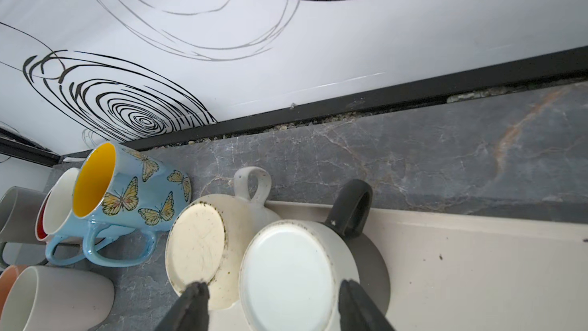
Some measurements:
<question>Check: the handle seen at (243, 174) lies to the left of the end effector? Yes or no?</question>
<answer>Yes.</answer>
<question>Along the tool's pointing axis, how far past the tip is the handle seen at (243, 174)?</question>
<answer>Approx. 16.2 cm.</answer>
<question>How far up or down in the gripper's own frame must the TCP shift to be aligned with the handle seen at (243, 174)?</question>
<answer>5.9 cm down.</answer>
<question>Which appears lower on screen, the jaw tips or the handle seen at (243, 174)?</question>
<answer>The jaw tips.</answer>
